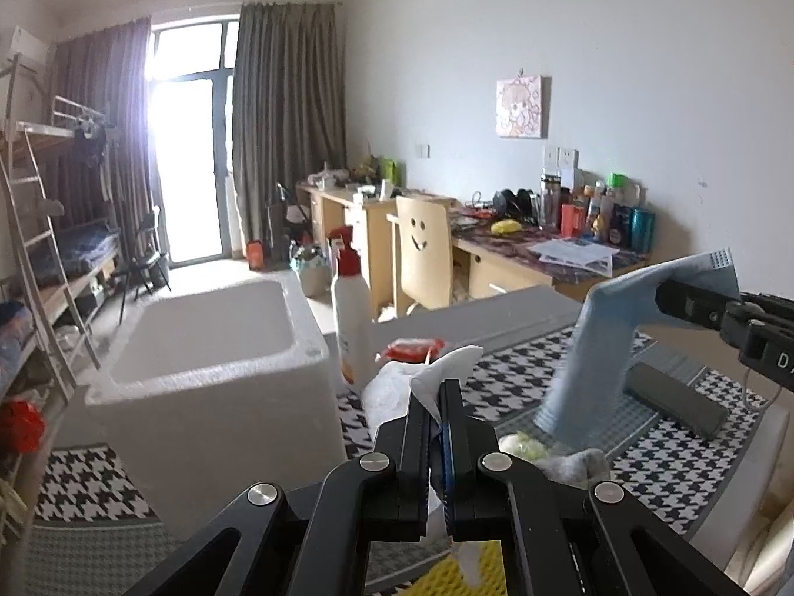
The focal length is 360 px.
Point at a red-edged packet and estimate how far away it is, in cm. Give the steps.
Pixel: (406, 350)
Opposite edges: (384, 350), (441, 350)
Span in pixels = 441 - 384 = 57 px
Real span ≈ 7.5 cm
Distance from the camera = focal length × real span / span in pixels = 360 × 7.5 / 57 = 47.4 cm
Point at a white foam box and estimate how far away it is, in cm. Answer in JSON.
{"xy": [213, 395], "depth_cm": 17.3}
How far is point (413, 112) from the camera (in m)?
2.267
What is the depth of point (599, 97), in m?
1.126
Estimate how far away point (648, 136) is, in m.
1.010
